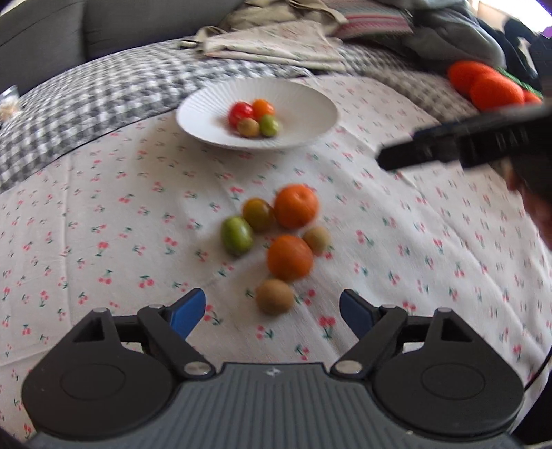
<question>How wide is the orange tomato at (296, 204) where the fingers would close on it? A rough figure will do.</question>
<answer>approx. 0.04 m</answer>
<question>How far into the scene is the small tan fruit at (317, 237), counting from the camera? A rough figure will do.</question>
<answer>approx. 0.21 m</answer>
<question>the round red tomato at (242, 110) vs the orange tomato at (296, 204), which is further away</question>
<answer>the round red tomato</answer>
